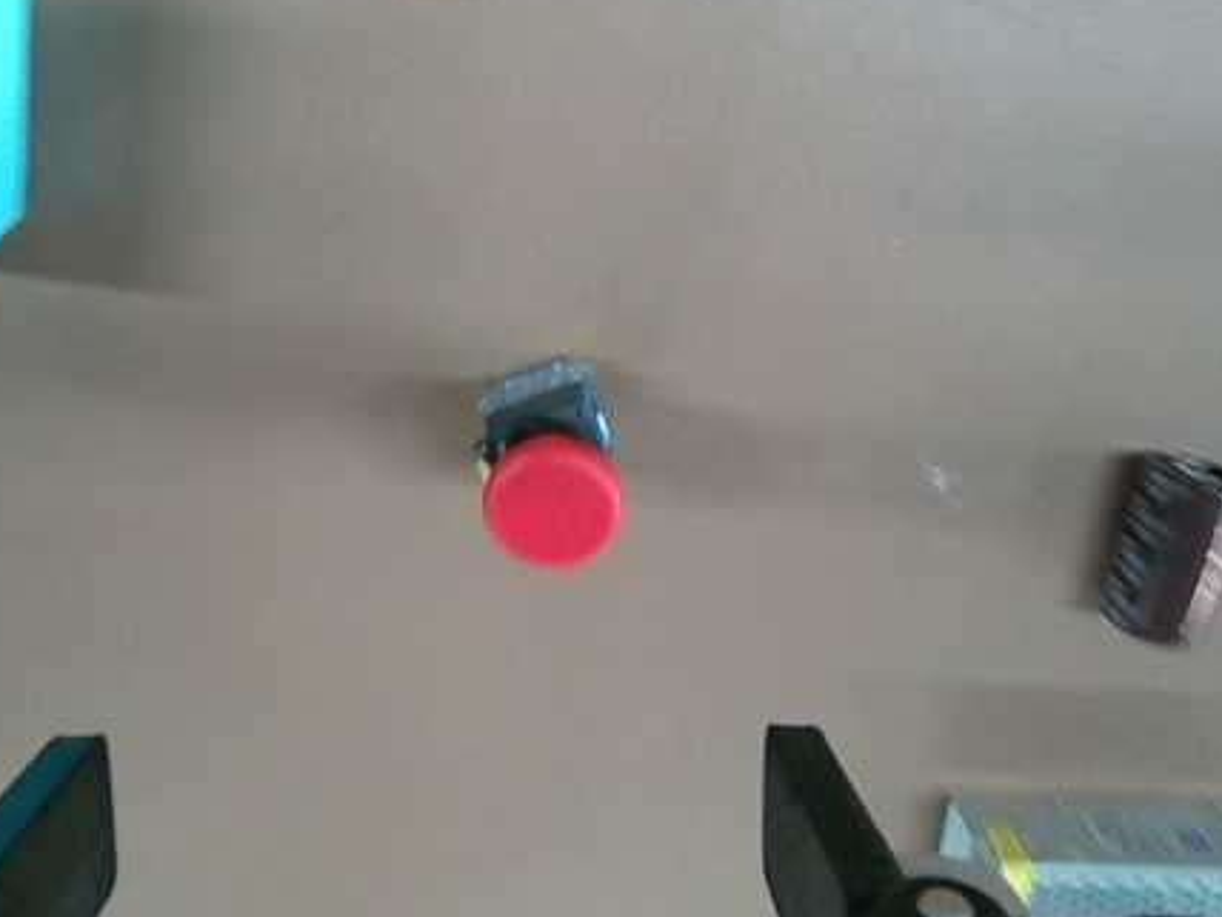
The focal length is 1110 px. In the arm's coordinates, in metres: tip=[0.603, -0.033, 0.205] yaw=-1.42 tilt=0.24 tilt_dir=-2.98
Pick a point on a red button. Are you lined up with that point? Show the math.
Red button: pixel (552, 492)
Where the gripper would land: (479, 323)
Offset right in the image ≈ 0.022 m
Offset up in the image ≈ -0.025 m
Image right, in the arm's axes = (cos(yaw), sin(yaw)) = (cos(-1.42), sin(-1.42)) = (0.150, -0.989)
Image up, in the arm's axes = (-sin(yaw), cos(yaw)) = (0.989, 0.150)
Move = offset right × image right + offset up × image up = 0.022 × (0.150, -0.989) + (-0.025) × (0.989, 0.150) = (-0.021, -0.026) m
New position = tip + move = (0.603, -0.033) + (-0.021, -0.026) = (0.582, -0.059) m
Length of the move = √((-0.021)² + (-0.026)²) = 0.033 m
Lined up (within 0.02 m)? 0.033 ≥ 0.02, so no
